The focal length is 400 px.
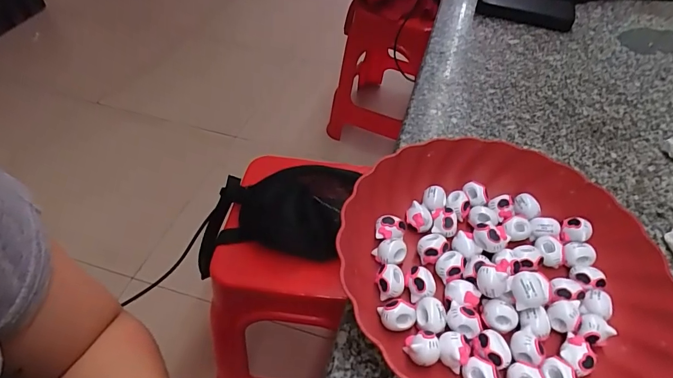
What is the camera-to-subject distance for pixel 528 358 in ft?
0.929

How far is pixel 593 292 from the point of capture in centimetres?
31.7

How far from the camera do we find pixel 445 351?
0.917 ft

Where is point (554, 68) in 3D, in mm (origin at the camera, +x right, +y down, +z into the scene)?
(335, -186, 603)

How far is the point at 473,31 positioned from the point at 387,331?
576 mm

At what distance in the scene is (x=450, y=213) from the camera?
0.361 meters

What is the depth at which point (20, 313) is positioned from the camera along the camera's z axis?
22.5 centimetres

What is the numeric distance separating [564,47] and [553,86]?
14.7cm

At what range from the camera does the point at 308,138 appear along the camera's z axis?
5.843 ft

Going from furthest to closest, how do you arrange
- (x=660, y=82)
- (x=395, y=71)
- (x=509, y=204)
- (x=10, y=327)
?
(x=395, y=71) > (x=660, y=82) > (x=509, y=204) > (x=10, y=327)

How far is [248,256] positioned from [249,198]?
0.322 ft

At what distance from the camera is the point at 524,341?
0.930ft

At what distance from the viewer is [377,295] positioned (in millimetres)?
328

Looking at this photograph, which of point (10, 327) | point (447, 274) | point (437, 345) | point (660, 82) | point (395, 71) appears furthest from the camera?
point (395, 71)

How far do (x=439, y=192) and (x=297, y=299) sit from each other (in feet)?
1.097

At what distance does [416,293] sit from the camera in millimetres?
316

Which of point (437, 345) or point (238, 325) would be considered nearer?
point (437, 345)

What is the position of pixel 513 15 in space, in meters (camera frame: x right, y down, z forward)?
(0.327, -0.320, 0.721)

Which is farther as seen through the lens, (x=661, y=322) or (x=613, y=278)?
(x=613, y=278)

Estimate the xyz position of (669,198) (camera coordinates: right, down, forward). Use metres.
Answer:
(0.357, 0.010, 0.422)

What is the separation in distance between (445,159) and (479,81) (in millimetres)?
232

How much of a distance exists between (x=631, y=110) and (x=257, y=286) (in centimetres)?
58.7
